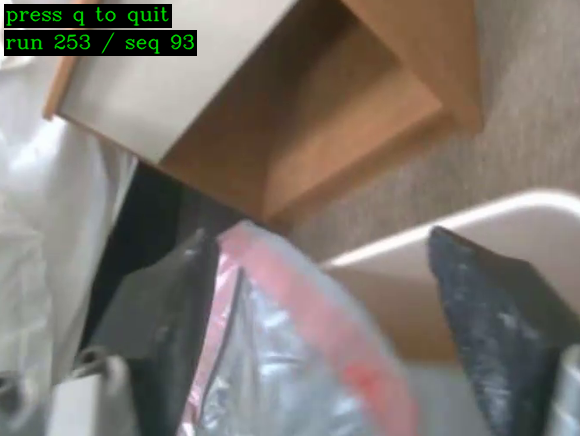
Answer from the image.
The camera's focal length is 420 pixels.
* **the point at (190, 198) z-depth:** 79.8 centimeters.
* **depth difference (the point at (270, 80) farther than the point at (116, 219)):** 18.9 centimeters.
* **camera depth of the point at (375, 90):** 65.5 centimeters.
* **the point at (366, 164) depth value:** 67.1 centimeters.
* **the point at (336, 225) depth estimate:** 74.2 centimeters.
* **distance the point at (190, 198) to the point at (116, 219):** 15.0 centimeters.
